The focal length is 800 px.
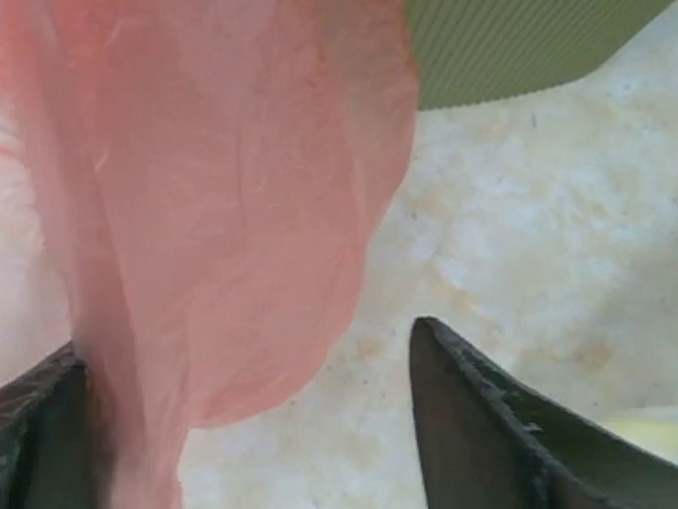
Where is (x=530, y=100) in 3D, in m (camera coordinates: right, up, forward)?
(0.102, 0.083, 0.431)

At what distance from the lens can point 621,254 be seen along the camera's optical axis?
0.417m

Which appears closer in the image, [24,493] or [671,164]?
[24,493]

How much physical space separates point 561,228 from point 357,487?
166mm

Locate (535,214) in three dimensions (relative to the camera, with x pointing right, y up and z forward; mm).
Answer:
(101, 21, 417)

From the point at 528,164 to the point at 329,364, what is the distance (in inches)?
5.83

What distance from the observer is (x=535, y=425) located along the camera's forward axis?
9.6 cm

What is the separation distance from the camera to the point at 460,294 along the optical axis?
0.405 m

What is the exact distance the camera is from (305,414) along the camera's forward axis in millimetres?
386

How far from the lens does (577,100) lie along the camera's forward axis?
43.3 centimetres

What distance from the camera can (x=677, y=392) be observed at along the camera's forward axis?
0.404 m

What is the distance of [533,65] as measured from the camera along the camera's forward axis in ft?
1.249

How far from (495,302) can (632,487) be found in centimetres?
33.2

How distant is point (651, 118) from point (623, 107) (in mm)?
16

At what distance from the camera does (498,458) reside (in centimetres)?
9.2

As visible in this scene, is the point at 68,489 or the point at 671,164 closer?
the point at 68,489

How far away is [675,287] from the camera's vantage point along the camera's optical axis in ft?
1.363

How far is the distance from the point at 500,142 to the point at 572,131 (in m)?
0.040

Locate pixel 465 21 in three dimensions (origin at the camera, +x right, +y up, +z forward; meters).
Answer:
(0.049, 0.090, 0.307)

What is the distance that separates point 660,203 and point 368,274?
15.9cm
